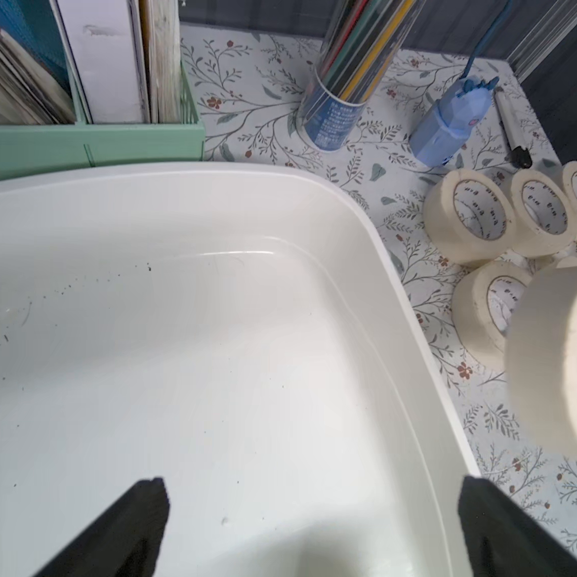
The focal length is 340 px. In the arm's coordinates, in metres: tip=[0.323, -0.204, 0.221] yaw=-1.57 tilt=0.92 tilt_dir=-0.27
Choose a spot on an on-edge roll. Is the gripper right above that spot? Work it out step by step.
On-edge roll: pixel (486, 296)
Going straight down, the gripper lands at: (225, 473)
Gap right in the image ≈ 0.265 m
Gap up in the image ≈ 0.165 m
Image right, in the arm's axes = (cos(yaw), sin(yaw)) = (cos(-1.57), sin(-1.57)) = (0.001, -1.000)
Image up, in the arm's axes = (-sin(yaw), cos(yaw)) = (1.000, 0.001)
Move = gap right * image right + gap up * image up = 0.265 * (0.001, -1.000) + 0.165 * (1.000, 0.001) = (0.165, -0.265) m
Target = tip + move = (0.323, -0.204) + (0.165, -0.265) = (0.488, -0.469) m
Length of the move = sqrt(0.165^2 + (-0.265)^2) = 0.312 m
Lined up (within 0.02 m)? 0.312 >= 0.02, so no
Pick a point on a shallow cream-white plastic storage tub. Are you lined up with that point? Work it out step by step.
Shallow cream-white plastic storage tub: pixel (81, 332)
Going straight down, the gripper lands at: (225, 473)
Gap right in the image ≈ -0.120 m
Gap up in the image ≈ 0.095 m
Image right, in the arm's axes = (cos(yaw), sin(yaw)) = (cos(-1.57), sin(-1.57)) = (0.001, -1.000)
Image up, in the arm's axes = (-sin(yaw), cos(yaw)) = (1.000, 0.001)
Move = gap right * image right + gap up * image up = -0.120 * (0.001, -1.000) + 0.095 * (1.000, 0.001) = (0.095, 0.120) m
Target = tip + move = (0.323, -0.204) + (0.095, 0.120) = (0.418, -0.084) m
Length of the move = sqrt(0.095^2 + 0.120^2) = 0.153 m
Lined up (within 0.02 m)? 0.153 >= 0.02, so no
